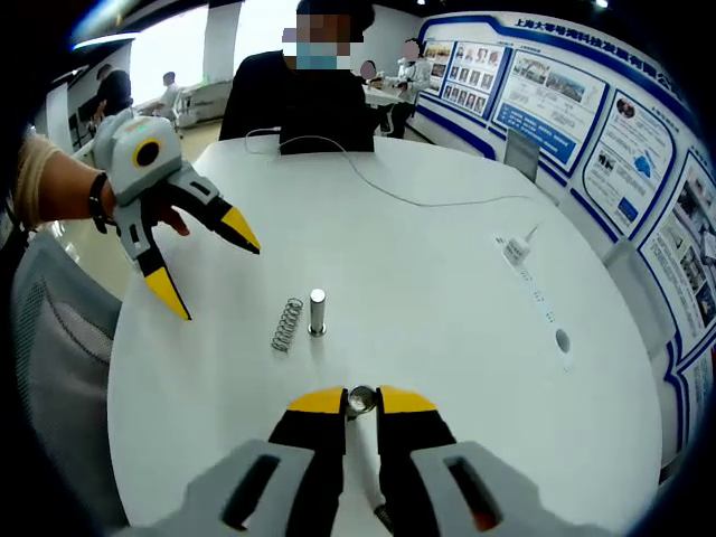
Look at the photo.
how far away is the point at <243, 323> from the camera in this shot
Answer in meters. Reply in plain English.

The point at <243, 323> lies at roughly 0.205 m from the camera.

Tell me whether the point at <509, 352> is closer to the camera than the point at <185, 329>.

No.

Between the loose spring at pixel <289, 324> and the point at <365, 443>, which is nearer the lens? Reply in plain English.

Comparing the point at <365, 443> and the loose spring at pixel <289, 324>, the smaller distance from the camera belongs to the point at <365, 443>.

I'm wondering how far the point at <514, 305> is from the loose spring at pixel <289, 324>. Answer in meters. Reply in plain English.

A string stretched from the loose spring at pixel <289, 324> to the point at <514, 305> would measure 0.291 m.

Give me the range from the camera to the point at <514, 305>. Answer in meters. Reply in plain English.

From the lens, the point at <514, 305> is about 0.282 m away.

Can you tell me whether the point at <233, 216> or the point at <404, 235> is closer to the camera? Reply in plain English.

Of the point at <233, 216> and the point at <404, 235>, the one in front from the camera's view is the point at <233, 216>.

